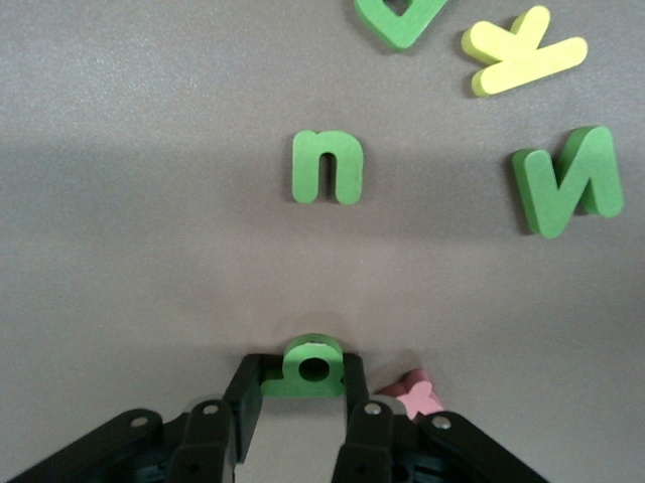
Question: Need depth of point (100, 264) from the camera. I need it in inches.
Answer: Around 5.7 inches.

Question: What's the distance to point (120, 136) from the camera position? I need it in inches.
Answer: That's 5.2 inches.

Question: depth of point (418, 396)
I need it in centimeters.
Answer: Maybe 15.2 centimeters.

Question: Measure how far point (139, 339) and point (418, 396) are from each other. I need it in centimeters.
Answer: Straight line: 11.2 centimeters.

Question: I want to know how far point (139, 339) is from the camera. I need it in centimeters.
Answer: Looks like 15.2 centimeters.

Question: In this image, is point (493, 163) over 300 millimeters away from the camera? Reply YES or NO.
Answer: NO

